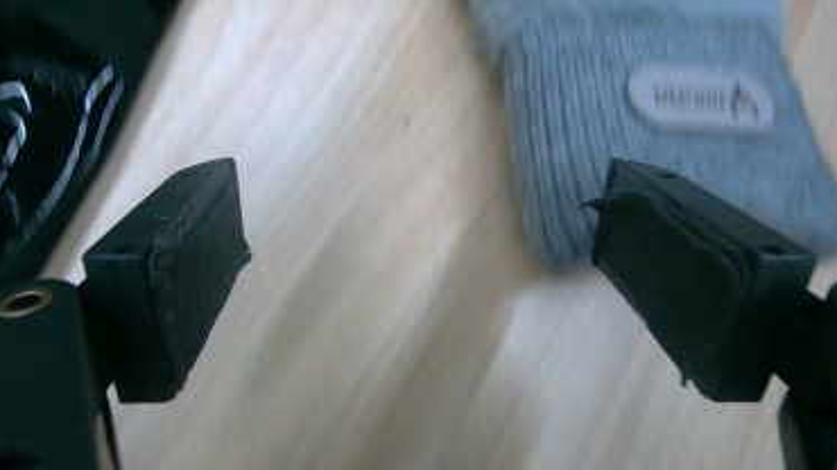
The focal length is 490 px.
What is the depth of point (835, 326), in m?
0.059
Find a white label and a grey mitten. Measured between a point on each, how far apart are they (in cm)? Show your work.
White label: pixel (688, 98), depth ~ 12.5 cm
Grey mitten: pixel (627, 16), depth ~ 13.9 cm
Difference across the image ~ 2.8 cm
Depth difference = 13.9 - 12.5 = 1.4 cm
Distance = sqrt(difference across the image**2 + depth difference**2) = sqrt(2.8**2 + 1.4**2) = 3.1 cm
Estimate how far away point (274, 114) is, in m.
0.141
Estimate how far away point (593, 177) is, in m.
0.120
